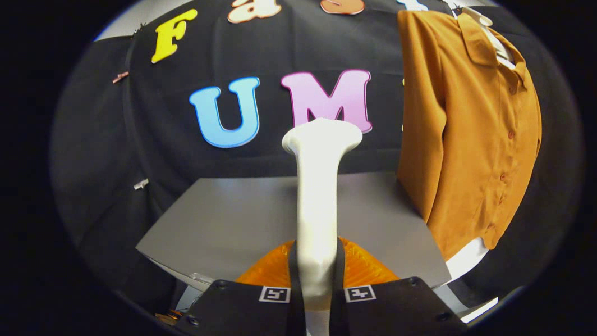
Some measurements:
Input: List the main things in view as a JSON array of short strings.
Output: ["shirt", "white long-handled object", "grey table", "colourful letters", "black cloth", "gripper"]
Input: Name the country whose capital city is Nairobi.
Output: Kenya
Input: Looking at this photo, what's the depth of the mustard-orange buttoned shirt located at <465, 139>, in centimetres? Round it.
Output: 18
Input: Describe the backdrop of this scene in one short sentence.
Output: The backdrop is a black cloth with colourful letters on it.
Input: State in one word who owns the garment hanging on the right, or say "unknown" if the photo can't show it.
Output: Unknown
Input: Assess if the surface at <379, 46> is at a larger distance from the camera than the grey table located at <224, 223>.
Output: Yes
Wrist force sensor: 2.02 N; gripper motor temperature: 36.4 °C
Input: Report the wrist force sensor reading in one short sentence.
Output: The wrist force sensor reads 2.02 N.
